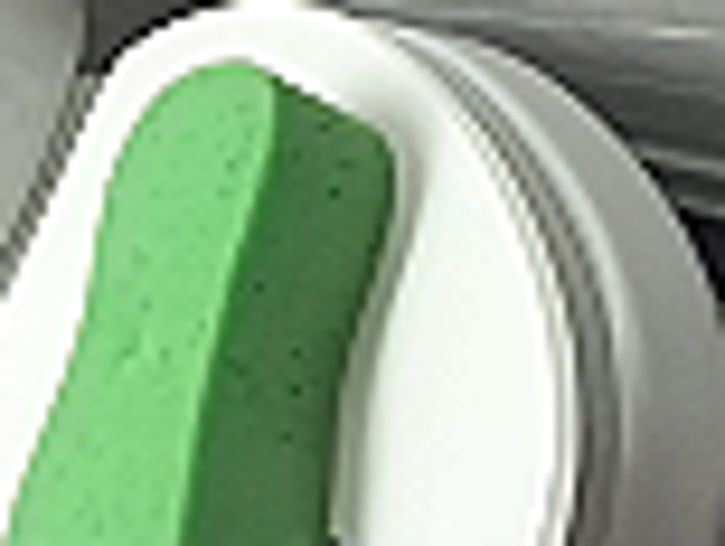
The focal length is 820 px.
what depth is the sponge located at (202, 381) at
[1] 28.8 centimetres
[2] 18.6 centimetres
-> 1
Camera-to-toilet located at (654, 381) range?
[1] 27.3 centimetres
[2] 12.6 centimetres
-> 1
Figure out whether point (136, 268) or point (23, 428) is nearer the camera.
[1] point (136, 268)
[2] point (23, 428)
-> 1
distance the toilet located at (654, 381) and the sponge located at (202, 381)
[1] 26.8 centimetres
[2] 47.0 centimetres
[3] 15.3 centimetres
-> 3
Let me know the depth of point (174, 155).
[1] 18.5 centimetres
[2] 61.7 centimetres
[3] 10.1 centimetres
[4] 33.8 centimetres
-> 4
